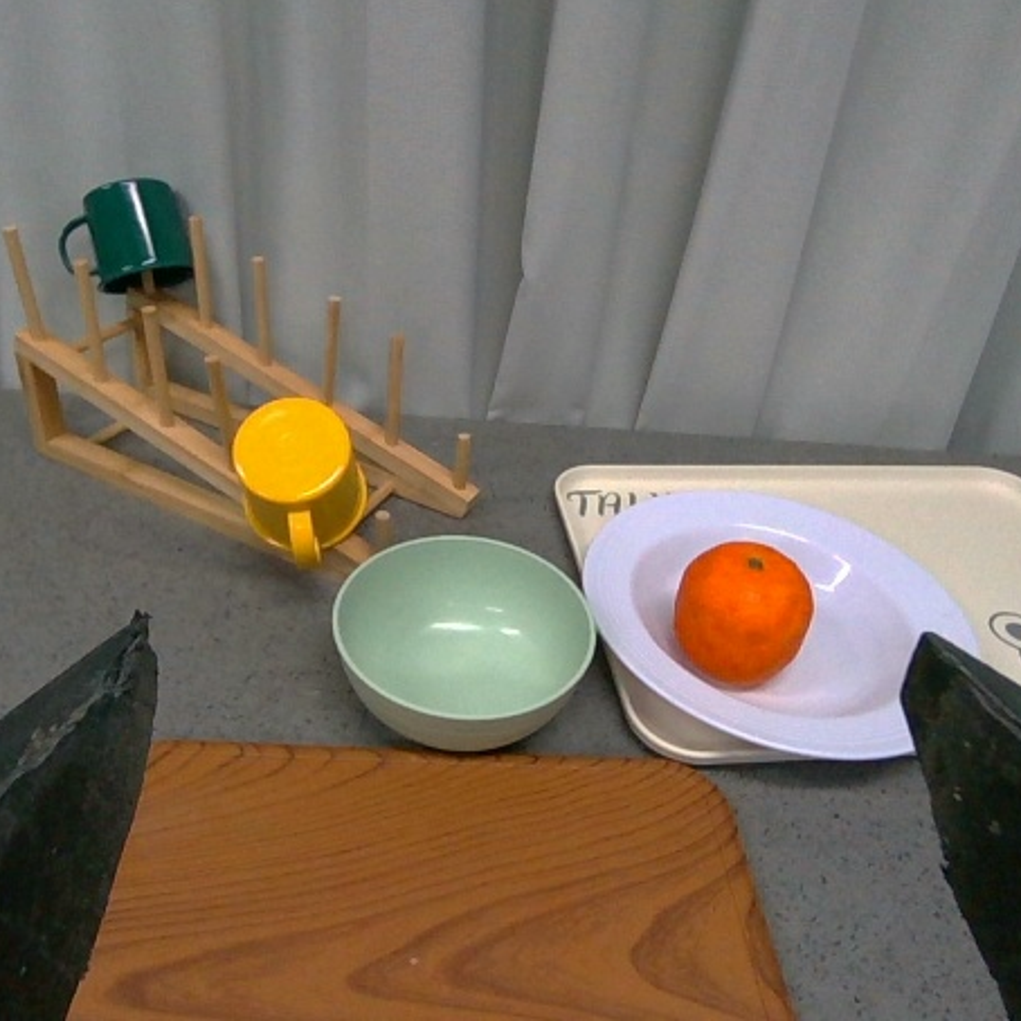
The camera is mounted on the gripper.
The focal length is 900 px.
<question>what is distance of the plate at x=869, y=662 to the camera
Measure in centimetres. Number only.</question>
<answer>52.8</answer>
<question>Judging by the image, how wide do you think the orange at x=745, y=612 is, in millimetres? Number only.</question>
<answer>71</answer>
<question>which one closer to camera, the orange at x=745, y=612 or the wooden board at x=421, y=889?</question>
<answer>wooden board</answer>
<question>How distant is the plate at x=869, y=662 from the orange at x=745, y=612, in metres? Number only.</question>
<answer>0.119</answer>
